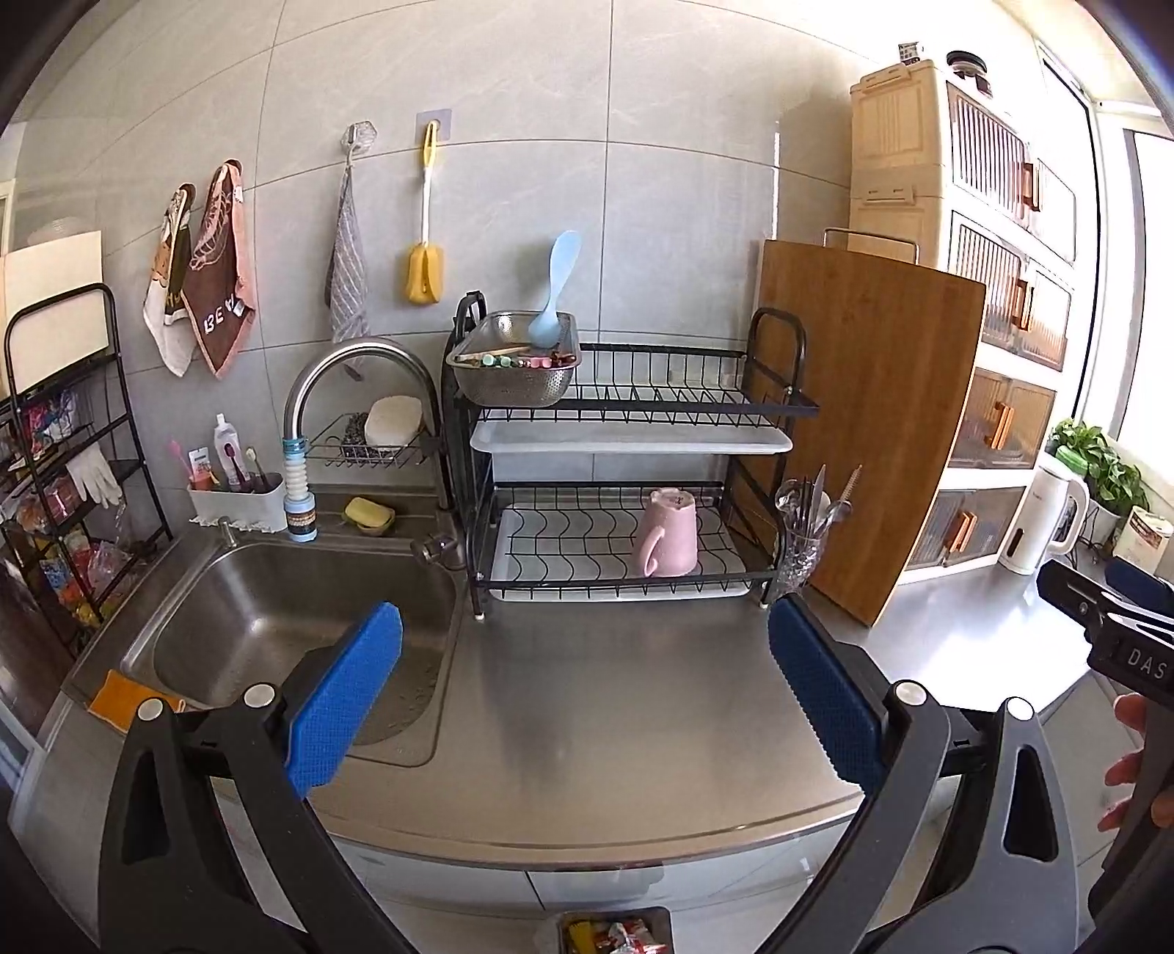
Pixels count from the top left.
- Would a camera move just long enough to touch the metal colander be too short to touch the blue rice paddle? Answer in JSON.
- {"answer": "yes"}
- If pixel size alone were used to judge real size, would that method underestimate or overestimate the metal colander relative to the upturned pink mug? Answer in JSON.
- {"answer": "overestimate"}
